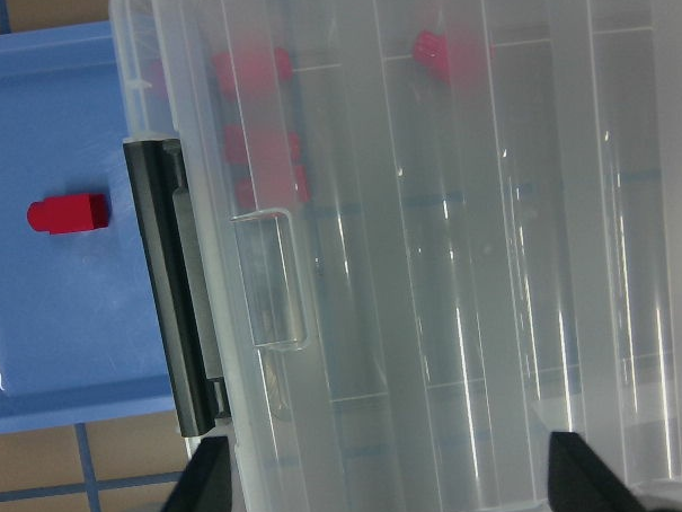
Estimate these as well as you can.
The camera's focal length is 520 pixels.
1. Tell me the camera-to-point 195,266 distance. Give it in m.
0.308
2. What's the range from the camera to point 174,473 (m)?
0.507
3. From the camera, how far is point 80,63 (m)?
0.450
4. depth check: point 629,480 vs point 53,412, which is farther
point 53,412
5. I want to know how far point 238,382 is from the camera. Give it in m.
0.307
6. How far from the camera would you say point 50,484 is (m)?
0.504
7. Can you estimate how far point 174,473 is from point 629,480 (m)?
0.394
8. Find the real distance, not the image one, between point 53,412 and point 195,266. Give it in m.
0.267
